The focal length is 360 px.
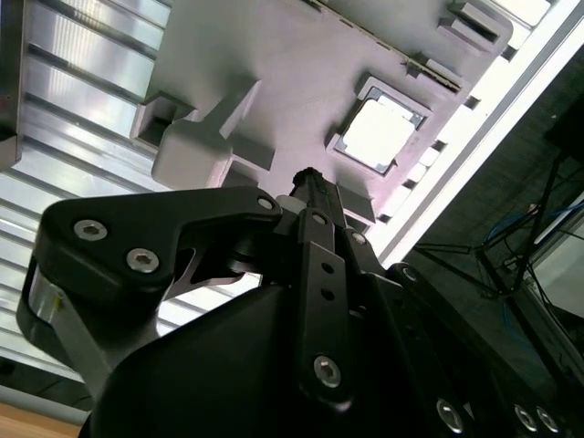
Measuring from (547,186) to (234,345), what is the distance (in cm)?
131.5

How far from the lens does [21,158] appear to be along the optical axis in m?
0.321

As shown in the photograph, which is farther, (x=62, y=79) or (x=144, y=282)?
(x=62, y=79)

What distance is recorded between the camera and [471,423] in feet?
0.219

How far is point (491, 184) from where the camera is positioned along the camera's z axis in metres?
1.215

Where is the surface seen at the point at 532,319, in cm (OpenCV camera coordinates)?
(62.1, 26.6, 91.8)

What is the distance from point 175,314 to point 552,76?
0.420 metres

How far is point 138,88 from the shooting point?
28.6 centimetres

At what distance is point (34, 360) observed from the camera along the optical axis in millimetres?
473

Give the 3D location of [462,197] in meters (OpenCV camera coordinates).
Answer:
(0.592, -0.064, 1.244)

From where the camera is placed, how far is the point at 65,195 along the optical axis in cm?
34.2

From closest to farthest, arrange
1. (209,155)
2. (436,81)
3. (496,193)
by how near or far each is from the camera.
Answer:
(209,155), (436,81), (496,193)

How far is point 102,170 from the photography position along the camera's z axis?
1.069 feet

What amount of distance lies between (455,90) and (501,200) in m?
1.171

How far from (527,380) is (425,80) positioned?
6.598 feet

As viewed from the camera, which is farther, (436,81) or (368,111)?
(368,111)

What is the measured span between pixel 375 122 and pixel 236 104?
11.1 cm

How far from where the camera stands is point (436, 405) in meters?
0.067

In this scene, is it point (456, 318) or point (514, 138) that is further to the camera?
point (514, 138)

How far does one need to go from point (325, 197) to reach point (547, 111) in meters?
1.238

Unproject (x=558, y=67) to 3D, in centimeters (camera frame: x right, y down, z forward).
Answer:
(19.6, -10.8, 26.1)

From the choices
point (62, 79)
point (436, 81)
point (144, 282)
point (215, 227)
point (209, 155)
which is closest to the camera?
point (144, 282)

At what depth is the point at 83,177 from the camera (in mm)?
330
